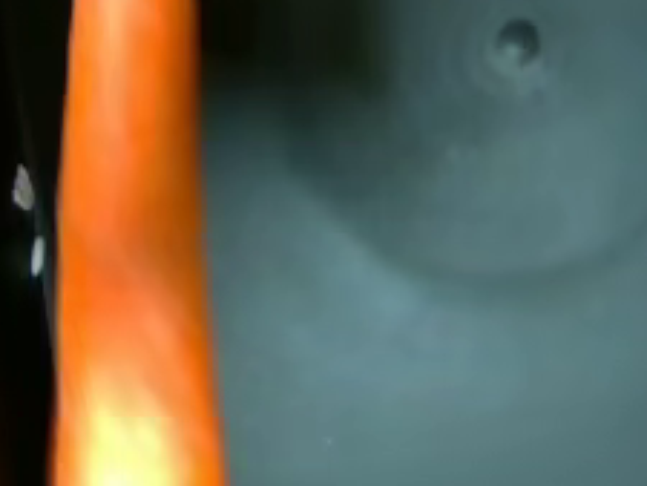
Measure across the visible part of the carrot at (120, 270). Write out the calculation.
Physical size ≈ 2.1 cm
Edges: (58, 270), (202, 270)
Size in the image = 202 - 58 = 144 px
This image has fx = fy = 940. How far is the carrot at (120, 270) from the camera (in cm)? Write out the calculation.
Distance = focal length · physical size / size in the image = 940 · 2.1 / 144 = 13.7 cm
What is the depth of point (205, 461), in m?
0.146
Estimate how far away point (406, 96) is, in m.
0.156
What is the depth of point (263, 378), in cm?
17.3
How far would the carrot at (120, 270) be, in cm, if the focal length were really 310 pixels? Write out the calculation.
Distance = focal length · physical size / size in the image = 310 · 2.1 / 144 = 4.5 cm
